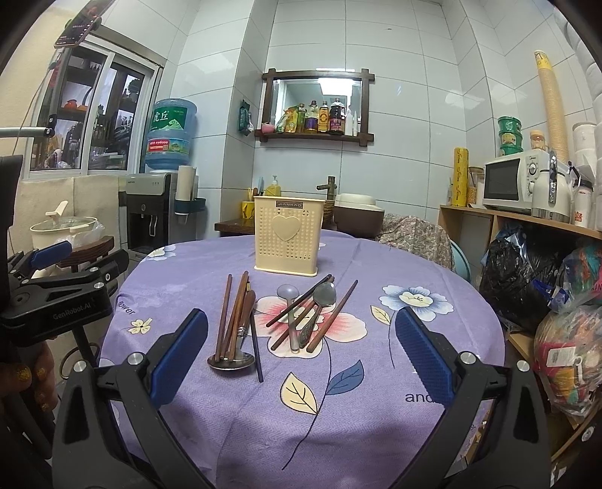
- more distant: the purple tablecloth @ (x=432, y=271) or the surface at (x=110, y=158): The surface at (x=110, y=158).
- 3D distance between the purple tablecloth @ (x=432, y=271) and the surface at (x=200, y=397): 57 cm.
- the surface at (x=389, y=131) depth value: 131 cm.
- measured depth of the surface at (x=191, y=66): 105 cm.
- depth to the surface at (x=356, y=310): 34 cm.
- camera proximity the surface at (x=228, y=88) vs the surface at (x=200, y=397): The surface at (x=200, y=397).
